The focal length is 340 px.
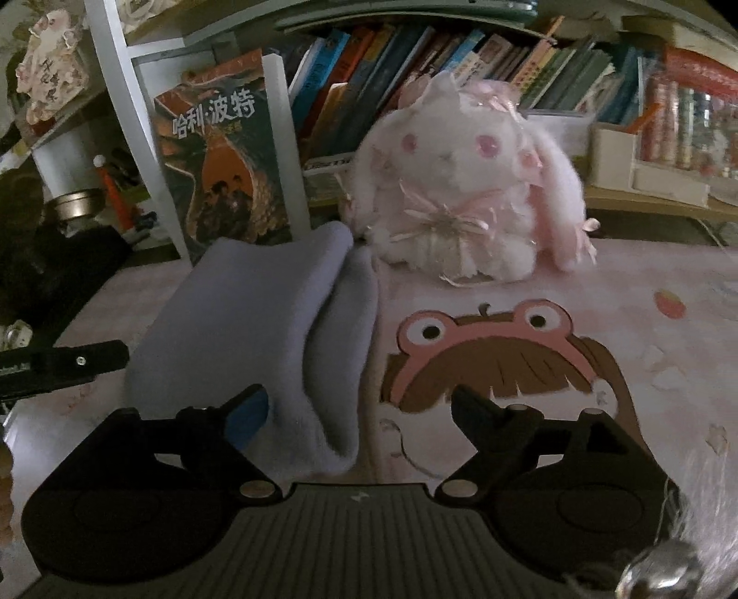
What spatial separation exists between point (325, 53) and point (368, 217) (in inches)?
8.40

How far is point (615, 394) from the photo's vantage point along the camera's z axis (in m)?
0.178

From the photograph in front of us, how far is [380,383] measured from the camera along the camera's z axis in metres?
0.232

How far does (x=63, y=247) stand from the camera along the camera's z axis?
0.448m

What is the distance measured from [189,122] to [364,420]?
34.5cm

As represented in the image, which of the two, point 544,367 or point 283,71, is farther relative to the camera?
point 283,71

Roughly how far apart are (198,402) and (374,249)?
0.692ft

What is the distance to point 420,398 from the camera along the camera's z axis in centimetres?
21.6

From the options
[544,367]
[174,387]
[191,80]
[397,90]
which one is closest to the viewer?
[174,387]

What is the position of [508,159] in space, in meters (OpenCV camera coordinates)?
(0.113, -0.109, 0.222)

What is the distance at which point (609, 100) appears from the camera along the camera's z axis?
0.881 feet

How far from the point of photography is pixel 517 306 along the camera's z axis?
0.258 m

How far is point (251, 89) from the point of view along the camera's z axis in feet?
0.875

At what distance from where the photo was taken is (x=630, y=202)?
0.931ft

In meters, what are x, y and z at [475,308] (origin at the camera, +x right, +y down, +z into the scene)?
(0.096, 0.001, 0.267)

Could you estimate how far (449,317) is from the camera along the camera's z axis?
266 mm

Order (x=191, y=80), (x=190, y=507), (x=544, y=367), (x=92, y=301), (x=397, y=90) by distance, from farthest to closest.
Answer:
(x=92, y=301) → (x=397, y=90) → (x=191, y=80) → (x=544, y=367) → (x=190, y=507)

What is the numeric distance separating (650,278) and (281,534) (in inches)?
14.32

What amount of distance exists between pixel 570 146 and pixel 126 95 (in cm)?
52.7

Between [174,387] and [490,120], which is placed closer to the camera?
[174,387]

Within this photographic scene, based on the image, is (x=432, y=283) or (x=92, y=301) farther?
(x=92, y=301)

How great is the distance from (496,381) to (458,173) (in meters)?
0.154

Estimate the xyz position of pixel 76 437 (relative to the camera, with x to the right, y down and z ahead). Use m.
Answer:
(-0.272, 0.127, 0.234)
